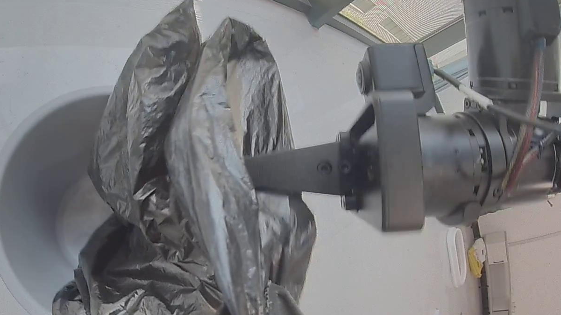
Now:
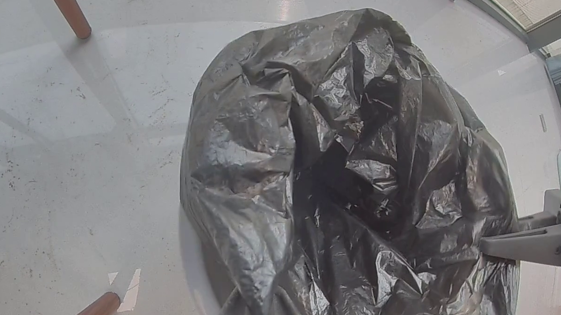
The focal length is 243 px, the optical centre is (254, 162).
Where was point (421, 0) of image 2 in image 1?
[281, 30]
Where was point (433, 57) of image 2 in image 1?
[284, 81]
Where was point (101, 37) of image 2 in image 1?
out of view
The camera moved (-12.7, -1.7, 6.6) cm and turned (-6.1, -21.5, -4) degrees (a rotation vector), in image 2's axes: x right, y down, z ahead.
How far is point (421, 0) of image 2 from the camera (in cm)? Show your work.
Same point in image 1: (281, 30)
Lens distortion: too large to triangulate
Estimated depth ≈ 60.4 cm
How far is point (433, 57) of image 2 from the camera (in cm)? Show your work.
Same point in image 1: (284, 81)
Lens distortion: too large to triangulate
Estimated depth ≈ 55.6 cm
